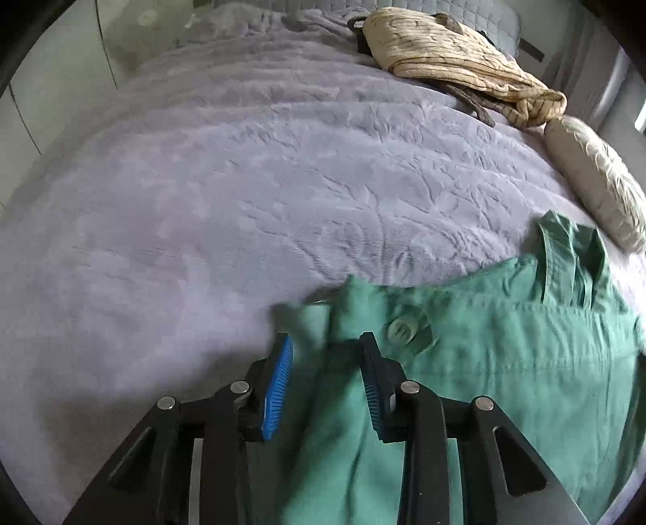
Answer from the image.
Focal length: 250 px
Query: Which sits further from the lens, the spot at pixel (x=284, y=440) or the spot at pixel (x=141, y=228)?
Result: spot at pixel (x=141, y=228)
Query: Give me the depth of the spot at pixel (x=321, y=129). Report lengths in inches. A rough figure will do. Number only.
Result: 8
Query: Could you estimate how much farther the spot at pixel (x=369, y=145) is from the camera than the spot at pixel (x=248, y=364), in inches? A rough figure will do. Number only.
Result: 3
Query: Could you estimate how far the spot at pixel (x=353, y=313) is from the camera, in inches? A rough figure will do. Number only.
Result: 5
Query: What is the direct line distance between the spot at pixel (x=369, y=145) and the spot at pixel (x=277, y=269), in inches? A rough figure will do. Number only.
Result: 5
Query: How far off is the spot at pixel (x=277, y=269) from whoever took this picture, in inches? A rough figure will do. Number only.
Result: 5
